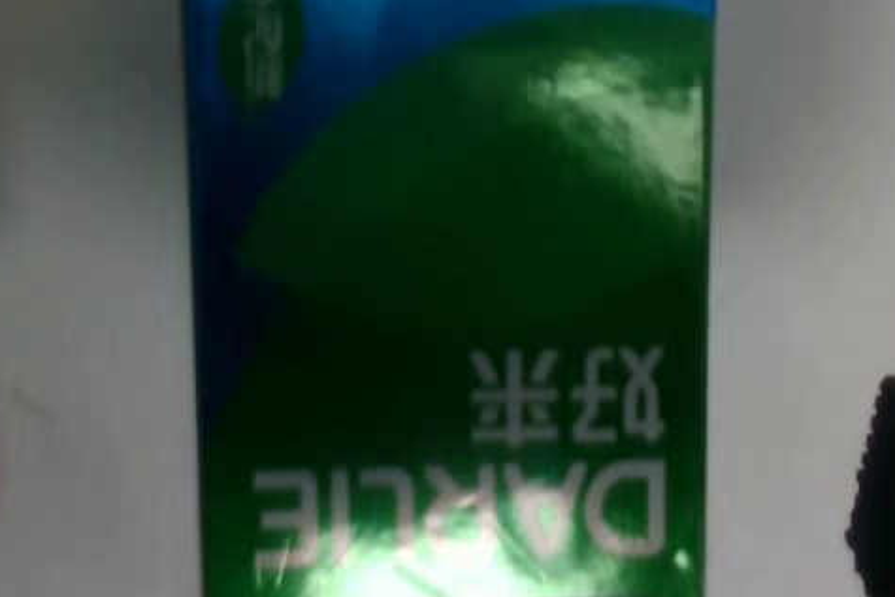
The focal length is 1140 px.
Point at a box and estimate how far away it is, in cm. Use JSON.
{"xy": [451, 196], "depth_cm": 11.5}
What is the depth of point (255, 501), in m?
0.120
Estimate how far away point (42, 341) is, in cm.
16.2
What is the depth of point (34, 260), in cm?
16.1
